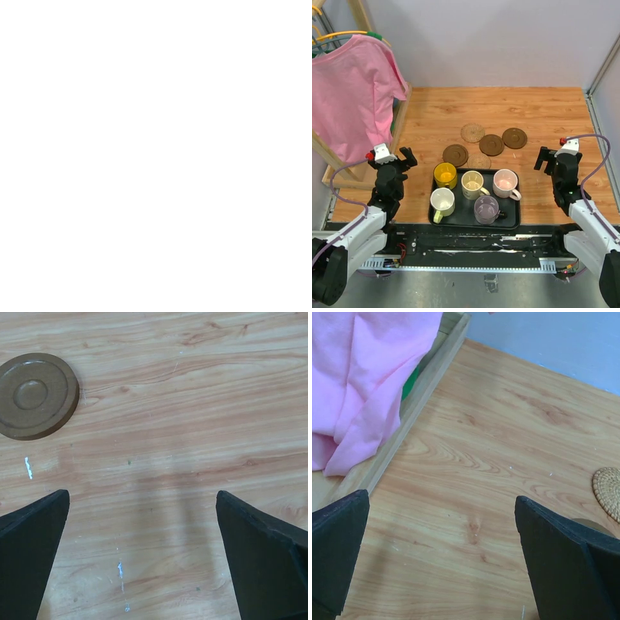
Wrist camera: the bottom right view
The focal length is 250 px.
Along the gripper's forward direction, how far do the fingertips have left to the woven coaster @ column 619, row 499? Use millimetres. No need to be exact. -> 124 mm.
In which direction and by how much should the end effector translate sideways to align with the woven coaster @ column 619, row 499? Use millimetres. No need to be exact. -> 259 mm to the right.
